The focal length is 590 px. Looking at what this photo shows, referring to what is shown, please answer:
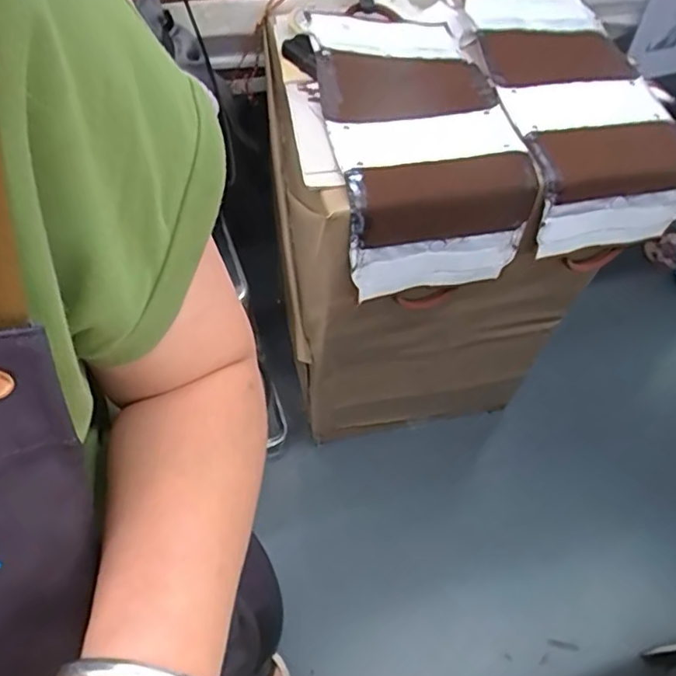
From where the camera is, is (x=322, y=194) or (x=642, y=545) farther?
(x=642, y=545)

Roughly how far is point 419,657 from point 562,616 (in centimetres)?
31.5

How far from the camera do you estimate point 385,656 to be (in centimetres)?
115.5

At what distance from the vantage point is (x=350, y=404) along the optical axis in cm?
117.3

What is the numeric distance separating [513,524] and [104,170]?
1.38 metres

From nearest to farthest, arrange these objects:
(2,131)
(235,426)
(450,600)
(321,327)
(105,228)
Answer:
(2,131), (105,228), (235,426), (321,327), (450,600)

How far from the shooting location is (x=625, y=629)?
1.16 metres

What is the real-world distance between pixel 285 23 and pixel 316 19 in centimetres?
5.0

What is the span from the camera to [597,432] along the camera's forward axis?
1.59 m

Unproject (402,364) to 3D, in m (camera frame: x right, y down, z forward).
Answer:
(0.119, 0.048, 1.094)

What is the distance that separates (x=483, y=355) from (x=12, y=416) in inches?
40.24

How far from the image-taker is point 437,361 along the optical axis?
1107mm

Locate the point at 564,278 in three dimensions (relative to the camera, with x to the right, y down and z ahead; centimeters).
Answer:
(36.0, -9.4, 93.8)

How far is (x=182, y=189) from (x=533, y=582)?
1.29 m

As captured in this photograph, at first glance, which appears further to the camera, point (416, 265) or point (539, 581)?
point (539, 581)

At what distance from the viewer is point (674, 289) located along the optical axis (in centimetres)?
157.3

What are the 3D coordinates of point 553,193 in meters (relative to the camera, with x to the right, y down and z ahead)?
(0.274, -0.184, 0.752)

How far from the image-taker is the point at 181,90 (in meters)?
0.24

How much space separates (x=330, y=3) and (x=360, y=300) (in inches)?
17.61

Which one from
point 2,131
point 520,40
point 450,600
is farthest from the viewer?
point 450,600

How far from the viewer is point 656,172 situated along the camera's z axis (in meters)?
0.80

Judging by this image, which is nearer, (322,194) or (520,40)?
(322,194)

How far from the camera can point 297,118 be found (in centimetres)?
80.0
